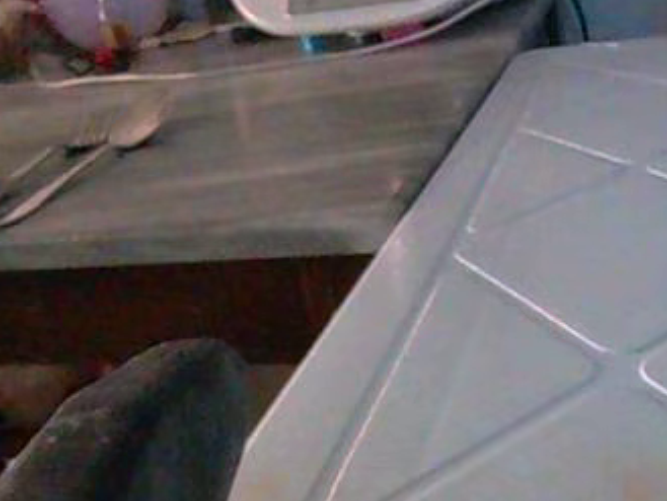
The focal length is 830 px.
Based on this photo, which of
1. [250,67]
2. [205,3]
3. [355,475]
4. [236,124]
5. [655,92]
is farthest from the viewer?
[205,3]

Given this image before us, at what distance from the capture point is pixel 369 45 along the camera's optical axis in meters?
0.695

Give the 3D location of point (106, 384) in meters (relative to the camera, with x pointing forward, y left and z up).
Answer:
(0.083, 0.022, -0.013)

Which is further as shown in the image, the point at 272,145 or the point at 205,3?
the point at 205,3

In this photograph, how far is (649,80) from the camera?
46.8cm

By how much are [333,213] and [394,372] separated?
5.64 inches

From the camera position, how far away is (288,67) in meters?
0.676

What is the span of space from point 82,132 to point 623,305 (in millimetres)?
445

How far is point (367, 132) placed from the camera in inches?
18.44

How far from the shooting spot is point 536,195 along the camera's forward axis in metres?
0.336

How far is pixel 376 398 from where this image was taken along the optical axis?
222 mm

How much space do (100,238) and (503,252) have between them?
20.9 centimetres

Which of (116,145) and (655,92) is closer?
(655,92)

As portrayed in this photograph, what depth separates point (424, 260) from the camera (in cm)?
30.0

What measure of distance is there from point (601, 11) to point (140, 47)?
1.574 ft

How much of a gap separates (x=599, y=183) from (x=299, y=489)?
20.3 centimetres

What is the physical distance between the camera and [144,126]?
1.818 ft

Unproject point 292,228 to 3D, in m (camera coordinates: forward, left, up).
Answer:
(0.368, 0.017, 0.009)

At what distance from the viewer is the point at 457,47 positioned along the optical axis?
63.2cm

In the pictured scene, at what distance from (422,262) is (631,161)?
0.120m

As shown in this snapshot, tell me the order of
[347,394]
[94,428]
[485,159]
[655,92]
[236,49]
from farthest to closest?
[236,49]
[655,92]
[485,159]
[347,394]
[94,428]

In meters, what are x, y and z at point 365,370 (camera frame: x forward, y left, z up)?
(0.236, -0.010, -0.035)

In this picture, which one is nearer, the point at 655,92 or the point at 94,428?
the point at 94,428
